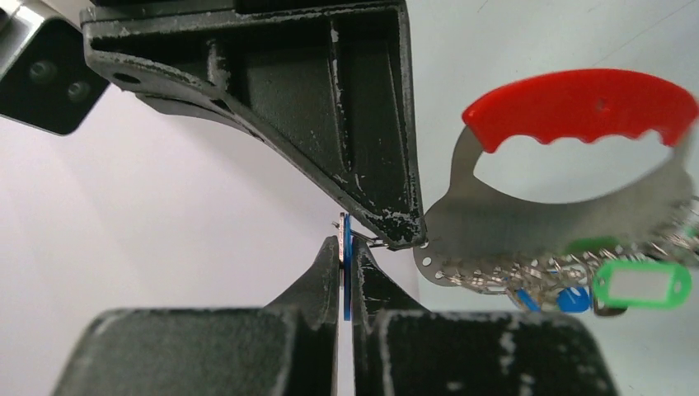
Could you estimate how far the point at <61, 365> is from the camera?
(A) 83.9 centimetres (B) 25.4 centimetres (C) 37.9 centimetres (D) 56.4 centimetres
D
Which of the point at <505, 172> and the point at <138, 242> is the camera farther from?
(A) the point at <505, 172> (B) the point at <138, 242>
B
More than 100 centimetres between the camera and the point at <247, 286>?
(A) No (B) Yes
A
Which would the camera see as farther away: the point at <216, 80> or the point at <27, 344>?
(A) the point at <27, 344> (B) the point at <216, 80>
A
how far away is the point at <46, 379> from the camera in this shot
(A) 117.4 centimetres (B) 80.8 centimetres (C) 170.6 centimetres (D) 55.6 centimetres
D
